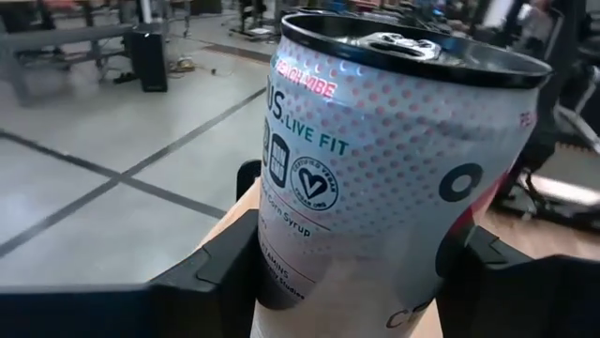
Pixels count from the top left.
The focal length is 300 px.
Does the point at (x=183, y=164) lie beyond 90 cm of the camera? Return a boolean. true
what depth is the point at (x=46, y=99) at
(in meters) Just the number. 2.673
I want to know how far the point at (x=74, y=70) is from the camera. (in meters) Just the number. 3.295
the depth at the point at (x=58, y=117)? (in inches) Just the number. 95.1
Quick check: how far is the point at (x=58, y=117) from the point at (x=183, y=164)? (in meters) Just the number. 1.242
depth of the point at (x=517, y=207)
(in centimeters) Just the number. 55.7
